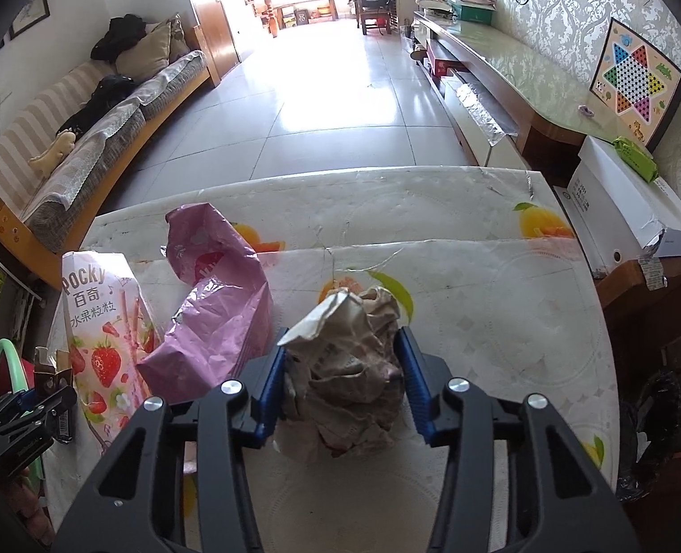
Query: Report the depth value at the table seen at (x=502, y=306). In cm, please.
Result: 14 centimetres
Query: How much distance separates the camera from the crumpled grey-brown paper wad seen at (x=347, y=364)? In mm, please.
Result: 92 millimetres
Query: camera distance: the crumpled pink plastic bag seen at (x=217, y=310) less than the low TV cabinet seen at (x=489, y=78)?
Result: yes
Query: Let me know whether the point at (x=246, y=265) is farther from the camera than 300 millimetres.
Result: no
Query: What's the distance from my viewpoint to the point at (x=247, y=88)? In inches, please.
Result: 57 inches
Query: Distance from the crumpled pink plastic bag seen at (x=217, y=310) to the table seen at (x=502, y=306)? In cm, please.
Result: 16 centimetres
